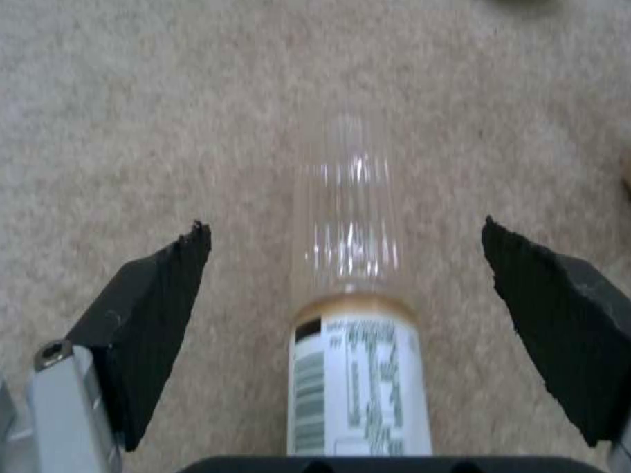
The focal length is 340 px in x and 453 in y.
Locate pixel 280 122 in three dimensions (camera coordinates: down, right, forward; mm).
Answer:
(-55, -22, 220)

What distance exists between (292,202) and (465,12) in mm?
219

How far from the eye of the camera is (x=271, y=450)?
0.143m

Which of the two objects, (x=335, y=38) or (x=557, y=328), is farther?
(x=335, y=38)

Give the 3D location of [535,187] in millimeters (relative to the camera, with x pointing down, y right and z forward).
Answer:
(-24, 144, 217)

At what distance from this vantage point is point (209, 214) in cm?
18.7

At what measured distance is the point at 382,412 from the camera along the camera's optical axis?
0.350 feet

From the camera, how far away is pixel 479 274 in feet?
0.613

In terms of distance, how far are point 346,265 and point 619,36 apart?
1.132 feet

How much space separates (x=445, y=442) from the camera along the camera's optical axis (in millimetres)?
150

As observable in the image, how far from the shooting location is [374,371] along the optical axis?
11.2 centimetres

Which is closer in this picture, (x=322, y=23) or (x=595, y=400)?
(x=595, y=400)

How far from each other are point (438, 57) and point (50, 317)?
0.277 meters

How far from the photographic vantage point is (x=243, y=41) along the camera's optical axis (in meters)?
0.248

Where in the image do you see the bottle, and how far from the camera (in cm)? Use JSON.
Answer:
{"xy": [355, 319], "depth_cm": 11.9}

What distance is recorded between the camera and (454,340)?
17.0 centimetres

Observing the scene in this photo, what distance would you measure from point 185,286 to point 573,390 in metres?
0.110

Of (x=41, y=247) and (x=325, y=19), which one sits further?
(x=325, y=19)
